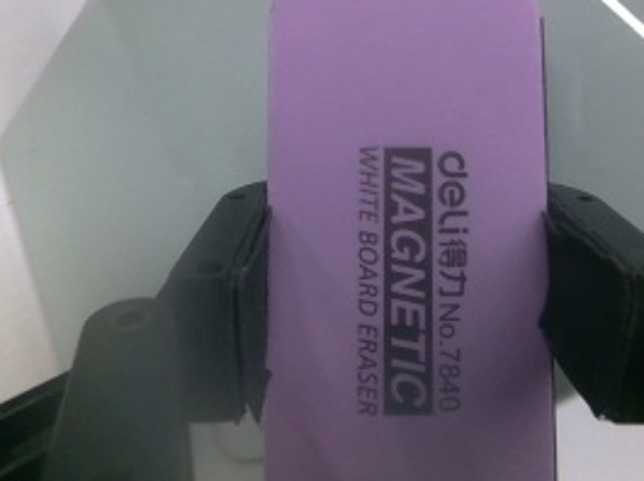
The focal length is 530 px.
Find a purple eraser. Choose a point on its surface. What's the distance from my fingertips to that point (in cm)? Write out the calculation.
Where the fingertips would meet: pixel (398, 219), depth ≈ 11.2 cm
Purple eraser: pixel (411, 397), depth ≈ 7.8 cm
Ahead = object depth - fingertip depth = 7.8 - 11.2 = -3.4 cm
Right of the fingertips ≈ -0.1 cm
Down from the fingertips ≈ 2.4 cm
Total distance = √(ahead² + right² + down²) = √((-3.4)² + (-0.1)² + 2.4²) = 4.2 cm
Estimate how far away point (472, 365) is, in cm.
7.8
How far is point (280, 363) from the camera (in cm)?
8.0
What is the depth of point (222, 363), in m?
0.069
